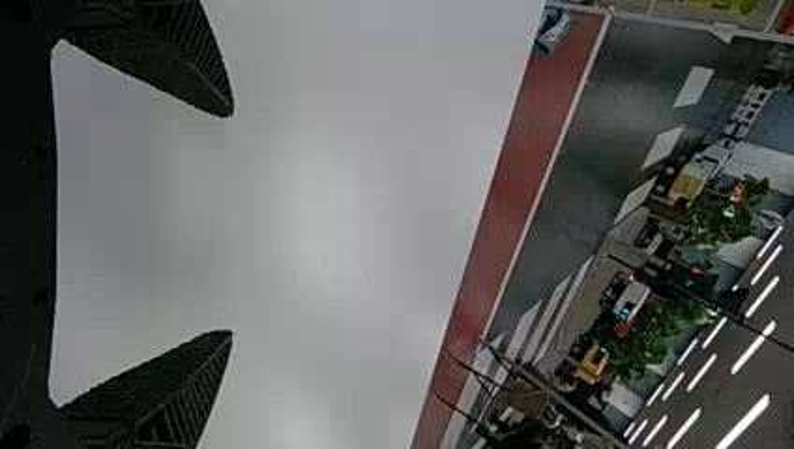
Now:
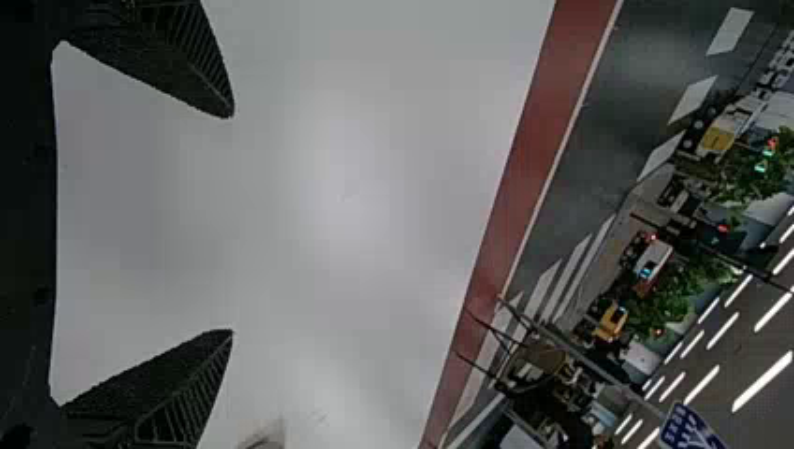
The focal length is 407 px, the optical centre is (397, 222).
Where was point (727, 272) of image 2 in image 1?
[703, 313]
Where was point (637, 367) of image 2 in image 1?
[620, 410]
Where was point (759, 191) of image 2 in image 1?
[728, 235]
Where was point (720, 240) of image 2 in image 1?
[694, 282]
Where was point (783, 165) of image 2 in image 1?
[749, 211]
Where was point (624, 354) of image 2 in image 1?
[607, 396]
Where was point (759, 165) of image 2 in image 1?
[727, 210]
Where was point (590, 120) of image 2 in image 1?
[567, 165]
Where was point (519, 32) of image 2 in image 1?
[487, 105]
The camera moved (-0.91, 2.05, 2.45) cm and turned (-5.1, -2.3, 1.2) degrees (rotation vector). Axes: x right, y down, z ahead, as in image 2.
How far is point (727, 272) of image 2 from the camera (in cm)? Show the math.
In image 1: (703, 313)
Lens distortion: small
Without the rotation = (703, 313) rotated by (5.1, 2.3, -1.2) degrees = (726, 271)
Parallax in x = 726 - 727 = -1 px, too small to triangulate
Depth ~ 878.3 cm
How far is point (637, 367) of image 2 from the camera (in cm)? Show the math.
In image 1: (620, 410)
Lens distortion: small
Without the rotation = (620, 410) rotated by (5.1, 2.3, -1.2) degrees = (637, 367)
Parallax in x = 637 - 637 = 0 px, too small to triangulate
Depth ~ 951.3 cm
